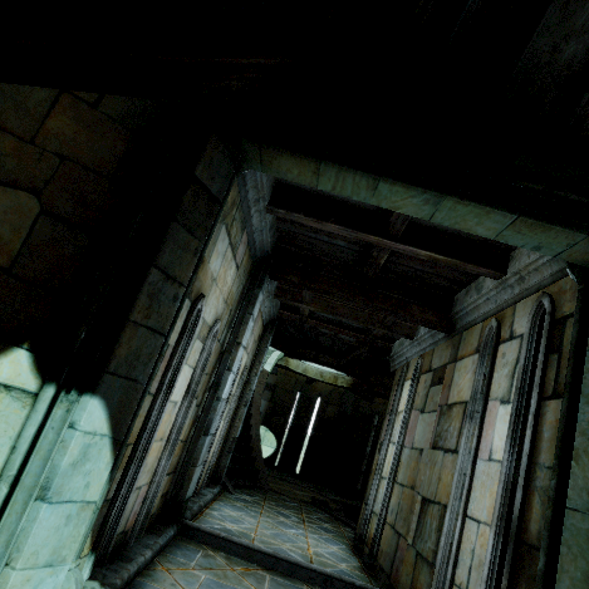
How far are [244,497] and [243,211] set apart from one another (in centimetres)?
700

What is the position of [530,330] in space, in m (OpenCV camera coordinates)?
(2.33, 0.37, 4.00)

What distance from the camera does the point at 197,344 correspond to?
435 centimetres

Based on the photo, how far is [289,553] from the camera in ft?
19.4

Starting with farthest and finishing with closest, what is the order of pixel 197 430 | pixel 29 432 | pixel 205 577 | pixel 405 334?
pixel 405 334 > pixel 197 430 > pixel 205 577 > pixel 29 432

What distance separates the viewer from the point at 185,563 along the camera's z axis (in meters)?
4.28

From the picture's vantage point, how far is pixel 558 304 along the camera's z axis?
3.75 metres

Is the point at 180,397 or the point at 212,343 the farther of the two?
the point at 212,343

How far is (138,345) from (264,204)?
2.72 metres

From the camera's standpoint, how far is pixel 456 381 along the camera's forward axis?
5.50 metres

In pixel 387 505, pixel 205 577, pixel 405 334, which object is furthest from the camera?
pixel 405 334

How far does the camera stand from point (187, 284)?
3.10 meters

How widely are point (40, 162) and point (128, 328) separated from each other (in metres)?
1.16

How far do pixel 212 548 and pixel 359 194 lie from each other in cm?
475

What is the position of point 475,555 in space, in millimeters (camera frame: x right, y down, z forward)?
(1690, 2452, 3637)

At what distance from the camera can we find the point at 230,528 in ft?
20.2

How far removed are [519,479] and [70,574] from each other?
3.46m

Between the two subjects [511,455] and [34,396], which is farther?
[511,455]

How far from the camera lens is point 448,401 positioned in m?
5.52

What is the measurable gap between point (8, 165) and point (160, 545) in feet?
13.1

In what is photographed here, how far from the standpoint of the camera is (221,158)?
10.1 ft

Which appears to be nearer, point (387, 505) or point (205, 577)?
point (205, 577)

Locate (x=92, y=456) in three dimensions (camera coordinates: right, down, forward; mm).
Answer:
(-1228, 987, 2355)
